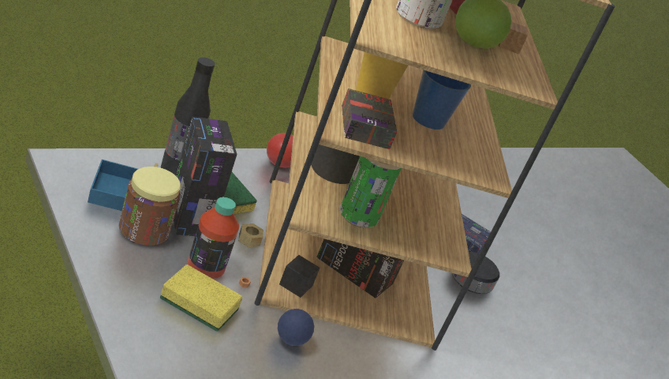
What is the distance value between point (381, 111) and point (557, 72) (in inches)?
132.64

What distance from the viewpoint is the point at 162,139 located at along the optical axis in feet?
9.862

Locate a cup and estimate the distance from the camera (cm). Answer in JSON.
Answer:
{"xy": [438, 99], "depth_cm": 144.9}

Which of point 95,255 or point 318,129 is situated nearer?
point 318,129

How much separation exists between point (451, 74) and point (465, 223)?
24.48 inches

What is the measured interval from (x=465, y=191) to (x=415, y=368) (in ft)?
1.987

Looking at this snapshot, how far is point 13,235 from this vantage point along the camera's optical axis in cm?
242.4

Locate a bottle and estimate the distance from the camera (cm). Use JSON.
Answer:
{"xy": [214, 239], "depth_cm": 148.2}

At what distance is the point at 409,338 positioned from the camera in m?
1.552

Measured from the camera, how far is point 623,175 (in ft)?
7.664

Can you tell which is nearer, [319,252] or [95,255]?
[95,255]

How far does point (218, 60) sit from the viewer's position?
3567mm

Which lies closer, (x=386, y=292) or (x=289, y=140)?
(x=386, y=292)

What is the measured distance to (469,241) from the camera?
1.810 meters

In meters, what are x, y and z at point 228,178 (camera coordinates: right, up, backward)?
(-0.174, 0.017, -1.546)

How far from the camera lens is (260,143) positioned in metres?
3.177

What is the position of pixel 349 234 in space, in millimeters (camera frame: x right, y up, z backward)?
(23, -69, -1459)

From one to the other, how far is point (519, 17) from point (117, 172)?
2.426 ft

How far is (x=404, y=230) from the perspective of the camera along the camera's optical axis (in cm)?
151.7
